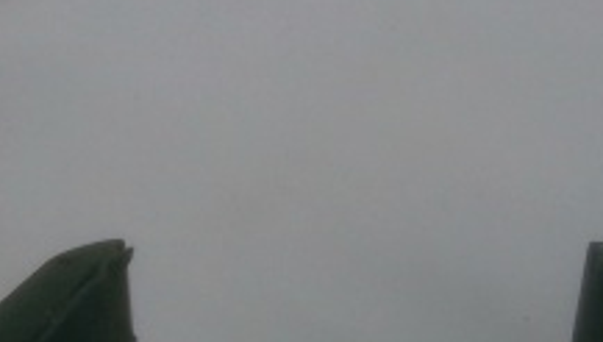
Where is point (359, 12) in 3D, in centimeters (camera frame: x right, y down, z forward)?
(3.3, -8.8, 35.0)

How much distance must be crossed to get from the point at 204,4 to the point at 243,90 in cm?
9.7

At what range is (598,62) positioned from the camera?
29.4 centimetres

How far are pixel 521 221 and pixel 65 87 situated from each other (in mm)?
234

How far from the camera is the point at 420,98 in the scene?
28.6cm

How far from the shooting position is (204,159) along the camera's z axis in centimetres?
26.7

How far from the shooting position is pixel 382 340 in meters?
0.19

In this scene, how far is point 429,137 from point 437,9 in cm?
11.0

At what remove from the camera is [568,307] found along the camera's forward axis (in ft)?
0.64

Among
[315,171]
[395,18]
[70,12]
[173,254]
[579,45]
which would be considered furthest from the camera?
[70,12]

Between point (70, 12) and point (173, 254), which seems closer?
point (173, 254)

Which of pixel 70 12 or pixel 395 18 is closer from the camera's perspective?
pixel 395 18

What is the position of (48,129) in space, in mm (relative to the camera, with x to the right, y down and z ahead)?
(-122, -20, 294)

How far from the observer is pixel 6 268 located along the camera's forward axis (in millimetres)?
230

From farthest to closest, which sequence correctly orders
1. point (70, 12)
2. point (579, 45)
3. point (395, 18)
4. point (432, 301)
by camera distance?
1. point (70, 12)
2. point (395, 18)
3. point (579, 45)
4. point (432, 301)

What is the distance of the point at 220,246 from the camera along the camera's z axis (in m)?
0.23

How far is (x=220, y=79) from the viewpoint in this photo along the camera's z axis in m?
0.31

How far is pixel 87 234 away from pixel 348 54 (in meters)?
0.16

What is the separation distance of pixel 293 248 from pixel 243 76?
119mm

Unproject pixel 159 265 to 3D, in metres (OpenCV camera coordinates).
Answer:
(-0.053, 0.036, 0.224)

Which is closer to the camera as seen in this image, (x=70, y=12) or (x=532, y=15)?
(x=532, y=15)

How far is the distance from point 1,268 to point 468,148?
0.637 ft

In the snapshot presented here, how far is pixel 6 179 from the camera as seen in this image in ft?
0.88
